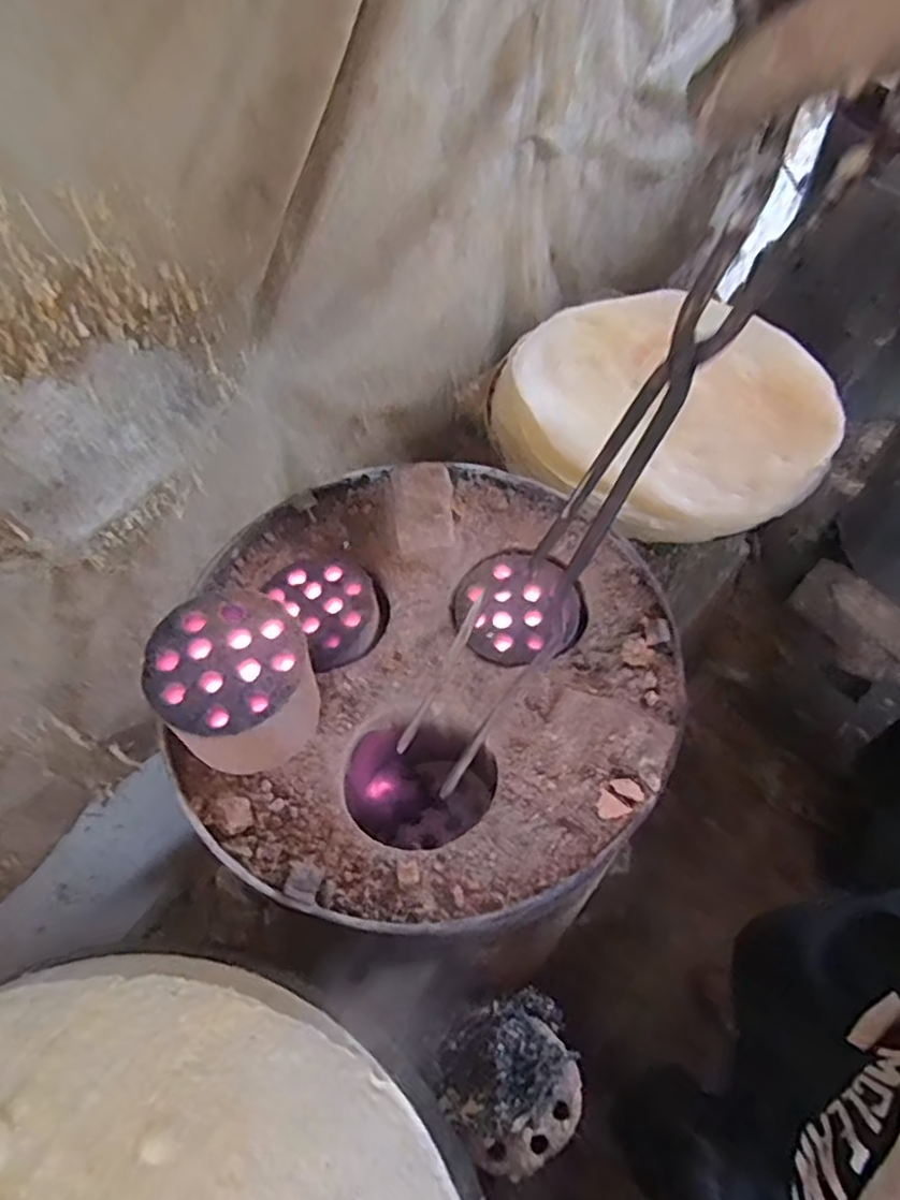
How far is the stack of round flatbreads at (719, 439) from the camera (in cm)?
81.7
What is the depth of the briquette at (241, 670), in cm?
48.4
